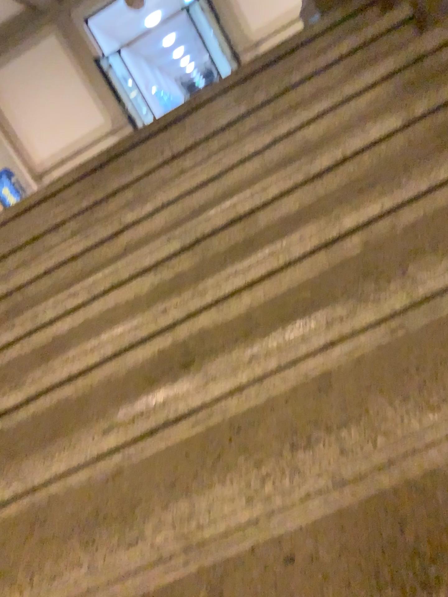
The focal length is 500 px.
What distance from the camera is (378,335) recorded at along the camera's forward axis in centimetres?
139

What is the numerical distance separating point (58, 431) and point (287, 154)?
4.37ft

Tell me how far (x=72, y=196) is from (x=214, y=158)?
93 cm

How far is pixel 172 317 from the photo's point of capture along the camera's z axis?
175 cm

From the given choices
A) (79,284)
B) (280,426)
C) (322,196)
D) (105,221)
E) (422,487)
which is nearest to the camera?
(422,487)

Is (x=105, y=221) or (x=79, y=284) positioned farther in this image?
(x=105, y=221)

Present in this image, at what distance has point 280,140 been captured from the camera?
2076 mm

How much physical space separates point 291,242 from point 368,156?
442 mm

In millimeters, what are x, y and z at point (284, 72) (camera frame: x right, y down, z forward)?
(305, -1083, 2451)

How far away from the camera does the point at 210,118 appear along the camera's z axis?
2525mm

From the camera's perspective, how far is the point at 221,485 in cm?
120

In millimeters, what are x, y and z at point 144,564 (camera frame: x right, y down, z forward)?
(-199, 695, 1271)

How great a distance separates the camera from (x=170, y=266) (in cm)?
198

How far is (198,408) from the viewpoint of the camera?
1528 mm

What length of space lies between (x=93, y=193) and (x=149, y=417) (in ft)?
5.01

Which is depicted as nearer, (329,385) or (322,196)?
(329,385)

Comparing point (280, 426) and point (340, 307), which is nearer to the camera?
point (280, 426)

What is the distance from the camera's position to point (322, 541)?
109cm

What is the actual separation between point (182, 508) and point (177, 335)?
0.66 m

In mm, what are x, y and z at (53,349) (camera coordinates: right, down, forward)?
(-658, 225, 1940)

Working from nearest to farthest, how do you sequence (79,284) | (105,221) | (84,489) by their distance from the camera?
(84,489)
(79,284)
(105,221)

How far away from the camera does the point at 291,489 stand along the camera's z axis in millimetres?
1146

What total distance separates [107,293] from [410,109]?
4.45ft
